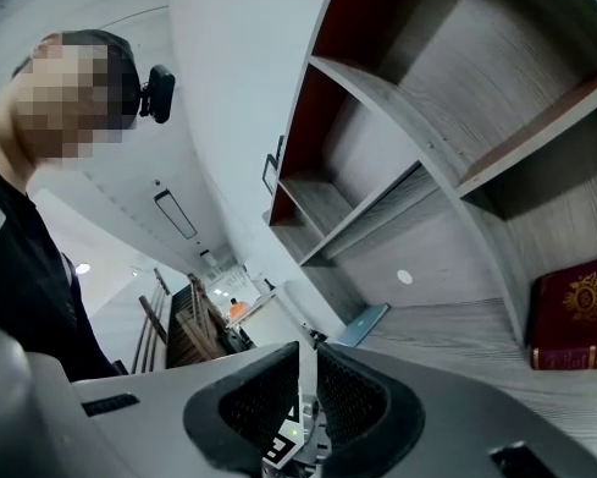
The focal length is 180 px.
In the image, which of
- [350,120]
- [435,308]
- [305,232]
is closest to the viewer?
[350,120]

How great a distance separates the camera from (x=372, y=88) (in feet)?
0.693

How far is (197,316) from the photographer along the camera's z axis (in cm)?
281.2

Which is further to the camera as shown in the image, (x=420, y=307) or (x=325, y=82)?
(x=420, y=307)

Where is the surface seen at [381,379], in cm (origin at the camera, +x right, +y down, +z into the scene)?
(3.5, 5.9, 6.1)

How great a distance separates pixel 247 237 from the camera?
2117mm

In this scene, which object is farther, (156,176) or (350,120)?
(156,176)

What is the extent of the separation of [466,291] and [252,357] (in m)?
0.479

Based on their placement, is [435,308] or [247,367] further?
[435,308]

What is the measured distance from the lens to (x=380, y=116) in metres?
0.197

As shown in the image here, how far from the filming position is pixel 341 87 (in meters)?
0.306

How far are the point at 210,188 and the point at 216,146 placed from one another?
137.0cm

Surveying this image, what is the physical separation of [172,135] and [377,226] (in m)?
2.282

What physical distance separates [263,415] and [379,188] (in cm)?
28.7

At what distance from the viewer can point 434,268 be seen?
37.9cm

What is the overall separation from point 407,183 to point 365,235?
0.221m

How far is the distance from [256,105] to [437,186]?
2.134 ft

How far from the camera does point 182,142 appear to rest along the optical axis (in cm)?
185.1

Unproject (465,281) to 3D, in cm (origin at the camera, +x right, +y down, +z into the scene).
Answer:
(37.4, 9.0, 31.5)

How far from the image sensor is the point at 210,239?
13.669 feet

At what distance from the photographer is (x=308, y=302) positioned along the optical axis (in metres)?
1.458

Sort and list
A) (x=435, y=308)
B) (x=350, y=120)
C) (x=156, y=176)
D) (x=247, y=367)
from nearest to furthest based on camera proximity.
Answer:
(x=247, y=367) → (x=350, y=120) → (x=435, y=308) → (x=156, y=176)

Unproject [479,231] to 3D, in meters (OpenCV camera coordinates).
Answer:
(0.215, -0.013, 0.165)
